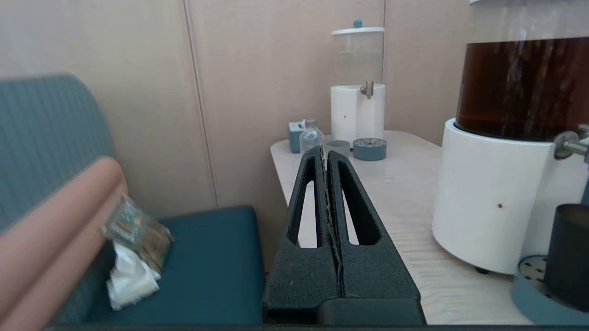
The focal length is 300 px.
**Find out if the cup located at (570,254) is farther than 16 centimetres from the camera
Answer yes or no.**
Yes

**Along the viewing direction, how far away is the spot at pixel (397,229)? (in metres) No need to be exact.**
It's roughly 0.65 metres from the lens.

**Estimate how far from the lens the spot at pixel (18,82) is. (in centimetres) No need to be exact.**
Close to 78 centimetres.

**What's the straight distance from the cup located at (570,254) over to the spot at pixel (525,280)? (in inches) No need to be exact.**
Straight line: 3 inches.

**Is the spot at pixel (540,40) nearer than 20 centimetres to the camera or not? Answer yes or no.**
No

